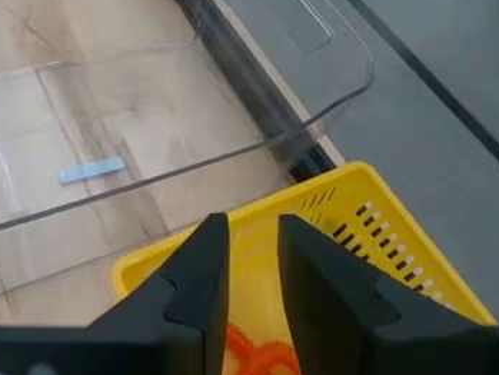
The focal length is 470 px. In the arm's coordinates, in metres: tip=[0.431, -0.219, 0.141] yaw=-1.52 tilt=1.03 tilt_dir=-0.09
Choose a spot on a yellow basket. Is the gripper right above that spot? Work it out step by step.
Yellow basket: pixel (345, 202)
Spot straight below the gripper: (163, 373)
Error right in the image ≈ 0.093 m
Error up in the image ≈ 0.087 m
Image right, in the arm's axes = (cos(yaw), sin(yaw)) = (cos(-1.52), sin(-1.52)) = (0.051, -0.999)
Image up, in the arm's axes = (-sin(yaw), cos(yaw)) = (0.999, 0.051)
Move = error right × image right + error up × image up = 0.093 × (0.051, -0.999) + 0.087 × (0.999, 0.051) = (0.092, -0.088) m
Goal = tip + move = (0.431, -0.219) + (0.092, -0.088) = (0.523, -0.307) m
Length of the move = √(0.092² + (-0.088)²) = 0.127 m
Lined up (within 0.02 m)? 0.127 ≥ 0.02, so no
